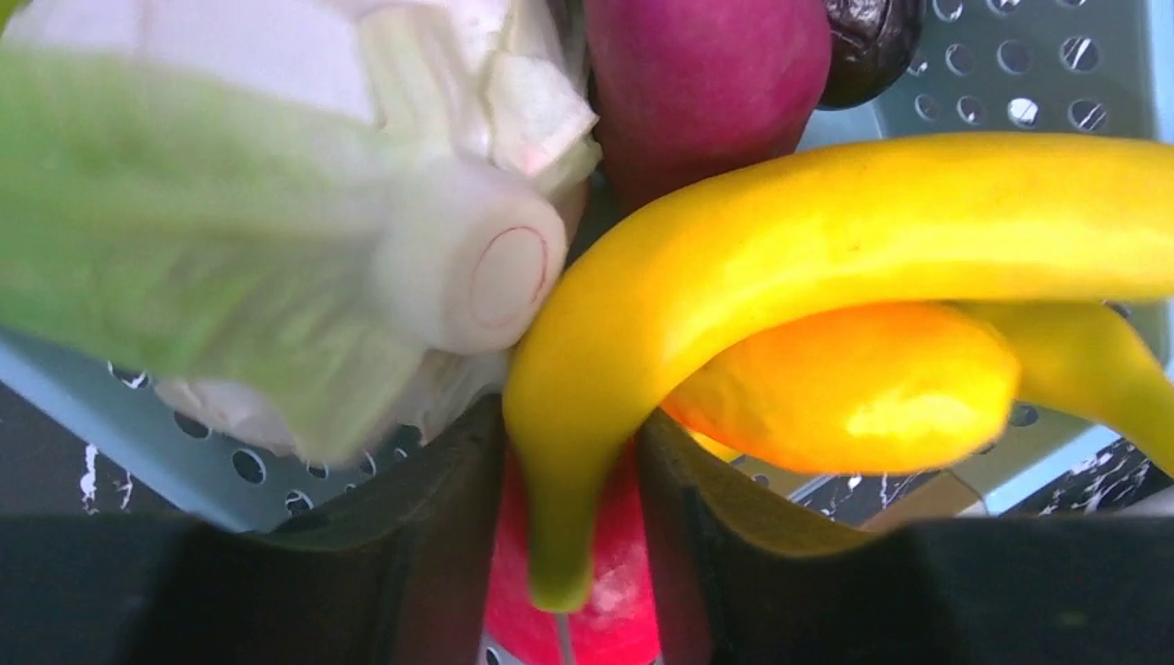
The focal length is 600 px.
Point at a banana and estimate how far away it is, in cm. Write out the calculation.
Position in the image: (849, 225)
Opposite edges: (519, 455), (1119, 138)
Span in pixels = √((1119 - 519)² + (455 - 138)²) = 679 px
Real span ≈ 12.0 cm
Distance from the camera = focal length · real span / span in pixels = 600 · 12.0 / 679 = 10.6 cm
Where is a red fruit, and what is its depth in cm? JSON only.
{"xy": [613, 624], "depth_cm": 13.6}
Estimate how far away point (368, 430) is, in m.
0.112
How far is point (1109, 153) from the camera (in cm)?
9.9
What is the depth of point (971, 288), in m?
0.103
